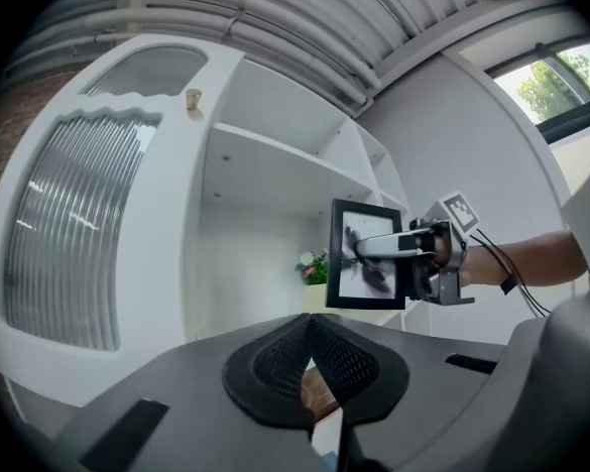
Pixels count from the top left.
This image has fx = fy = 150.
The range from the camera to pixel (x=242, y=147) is 21.5cm.
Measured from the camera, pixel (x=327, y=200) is 41.5cm away.
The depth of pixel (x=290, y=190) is 35.1cm.
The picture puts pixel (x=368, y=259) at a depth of 18.5cm.
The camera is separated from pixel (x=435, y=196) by 64.7cm.
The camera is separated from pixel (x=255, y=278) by 38.6cm.
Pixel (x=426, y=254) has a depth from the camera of 15.5cm.
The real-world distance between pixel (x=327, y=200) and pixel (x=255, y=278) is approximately 28.9cm.
